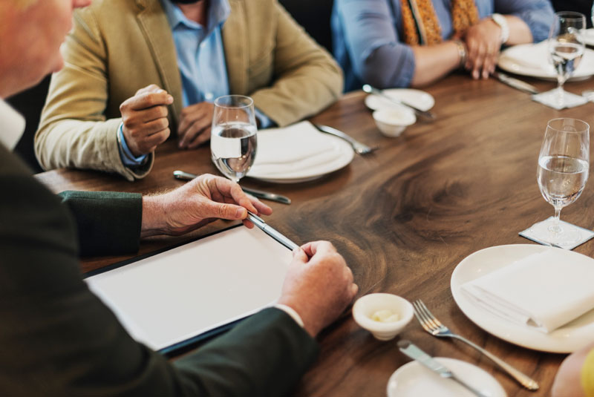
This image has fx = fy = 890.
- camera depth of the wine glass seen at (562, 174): 4 feet
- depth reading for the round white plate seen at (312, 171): 5 feet
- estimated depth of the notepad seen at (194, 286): 4 feet
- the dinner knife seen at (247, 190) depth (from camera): 5 feet
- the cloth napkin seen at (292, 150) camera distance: 5 feet
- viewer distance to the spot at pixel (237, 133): 5 feet
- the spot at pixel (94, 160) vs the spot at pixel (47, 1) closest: the spot at pixel (47, 1)
